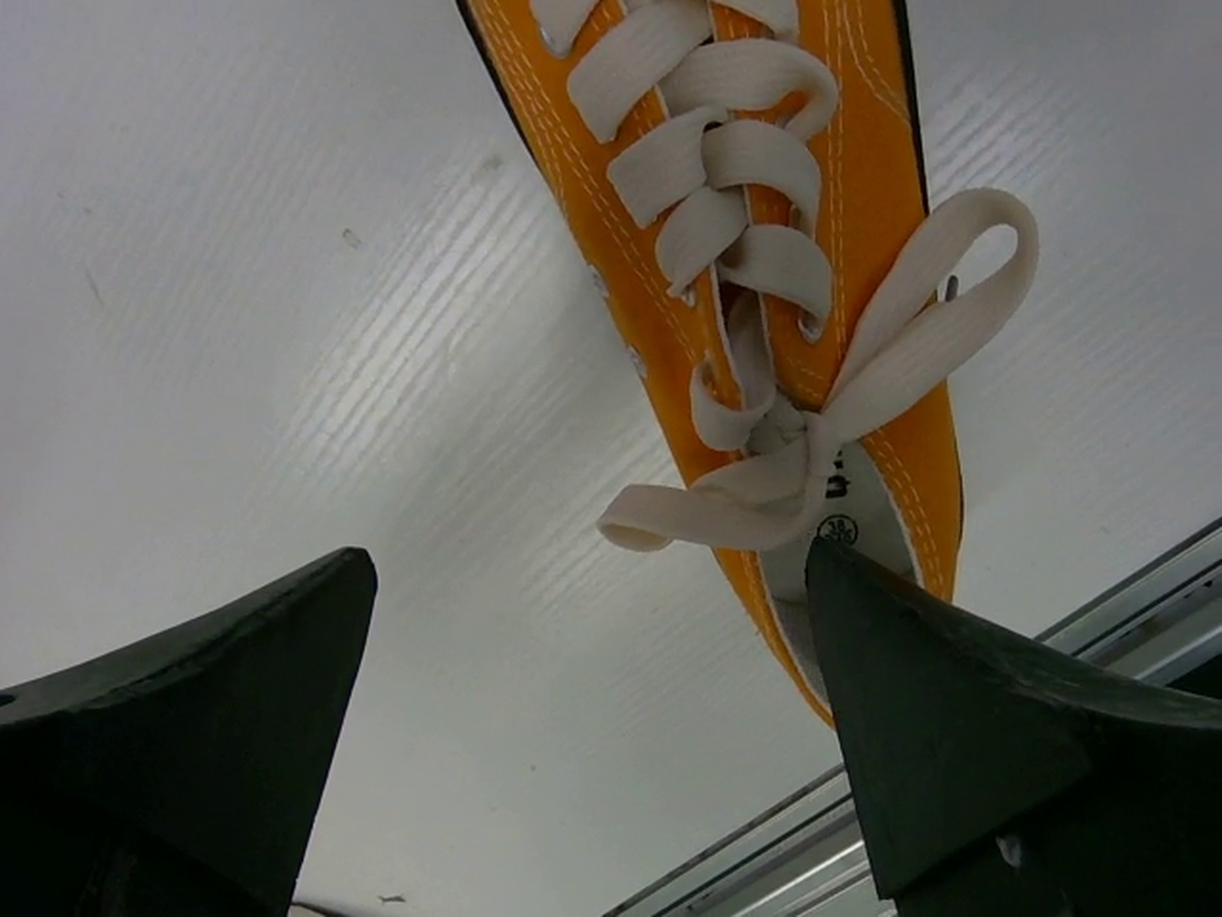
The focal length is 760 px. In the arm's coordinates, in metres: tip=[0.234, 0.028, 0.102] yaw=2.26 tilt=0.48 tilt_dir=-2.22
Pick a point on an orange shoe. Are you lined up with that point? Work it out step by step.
Orange shoe: pixel (728, 148)
Spot straight below the gripper: (601, 515)
Error right in the image ≈ 0.025 m
Error up in the image ≈ 0.074 m
Image right, in the arm's axes = (cos(yaw), sin(yaw)) = (cos(2.26), sin(2.26)) = (-0.636, 0.772)
Image up, in the arm's axes = (-sin(yaw), cos(yaw)) = (-0.772, -0.636)
Move = error right × image right + error up × image up = 0.025 × (-0.636, 0.772) + 0.074 × (-0.772, -0.636) = (-0.073, -0.028) m
Goal = tip + move = (0.234, 0.028) + (-0.073, -0.028) = (0.161, 0.000) m
Distance to move = √((-0.073)² + (-0.028)²) = 0.078 m
Lined up (within 0.02 m)? 0.078 ≥ 0.02, so no
